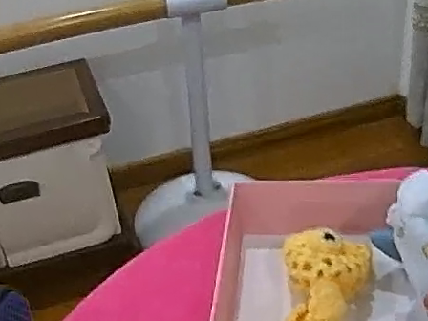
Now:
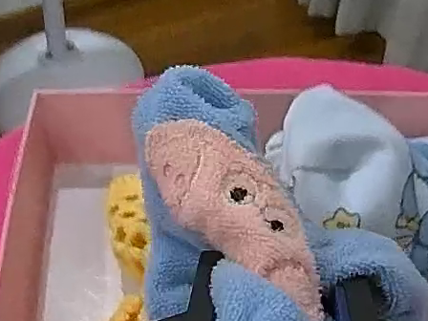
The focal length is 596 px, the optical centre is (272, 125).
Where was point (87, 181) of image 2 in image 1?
[263, 244]
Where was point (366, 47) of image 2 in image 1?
out of view
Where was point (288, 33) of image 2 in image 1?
hidden
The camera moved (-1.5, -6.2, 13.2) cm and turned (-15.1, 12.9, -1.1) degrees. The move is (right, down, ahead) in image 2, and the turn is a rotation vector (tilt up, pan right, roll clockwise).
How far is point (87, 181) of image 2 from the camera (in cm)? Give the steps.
Match in image 1: (263, 244)
Lens distortion: too large to triangulate
Estimated depth ≈ 30.2 cm
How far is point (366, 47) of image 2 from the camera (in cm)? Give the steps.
Match in image 1: out of view, so can't triangulate
Estimated depth ≈ 157.2 cm
